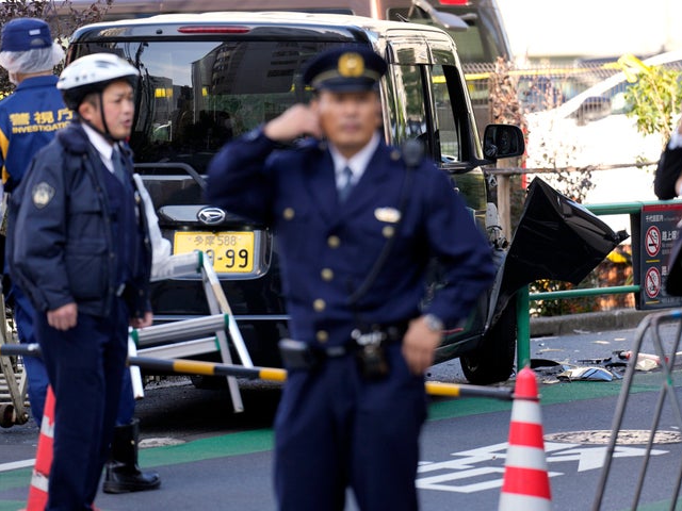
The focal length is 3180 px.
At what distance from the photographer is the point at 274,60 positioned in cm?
1719

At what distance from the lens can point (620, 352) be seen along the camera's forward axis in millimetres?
23867

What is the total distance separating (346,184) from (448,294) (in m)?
0.41

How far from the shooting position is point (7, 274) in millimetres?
14198

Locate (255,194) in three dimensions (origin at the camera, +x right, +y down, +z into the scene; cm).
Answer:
(-24, -17, 888)

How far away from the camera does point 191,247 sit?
1693cm

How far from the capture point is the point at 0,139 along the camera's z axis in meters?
14.3

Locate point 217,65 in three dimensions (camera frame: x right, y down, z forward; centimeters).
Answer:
(-67, -104, 1731)

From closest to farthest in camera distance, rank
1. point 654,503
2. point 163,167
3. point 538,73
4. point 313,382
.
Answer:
point 313,382
point 654,503
point 163,167
point 538,73

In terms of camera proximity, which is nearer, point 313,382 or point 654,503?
point 313,382

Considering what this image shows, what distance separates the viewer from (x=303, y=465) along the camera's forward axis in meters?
8.41

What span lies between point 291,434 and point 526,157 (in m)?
22.6

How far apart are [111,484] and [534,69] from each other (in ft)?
71.6

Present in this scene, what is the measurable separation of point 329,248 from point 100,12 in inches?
650

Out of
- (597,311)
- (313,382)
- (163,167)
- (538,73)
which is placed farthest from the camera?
(538,73)

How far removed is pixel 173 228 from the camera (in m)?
17.1

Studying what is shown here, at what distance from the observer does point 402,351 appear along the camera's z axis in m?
8.56

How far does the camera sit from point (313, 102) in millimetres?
8859

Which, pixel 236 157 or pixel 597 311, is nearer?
pixel 236 157

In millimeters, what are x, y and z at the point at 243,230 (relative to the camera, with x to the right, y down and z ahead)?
(-521, -134, 16951)

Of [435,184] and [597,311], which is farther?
[597,311]

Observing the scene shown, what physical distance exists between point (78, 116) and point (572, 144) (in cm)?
2049

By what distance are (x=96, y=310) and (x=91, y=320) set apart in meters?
0.07
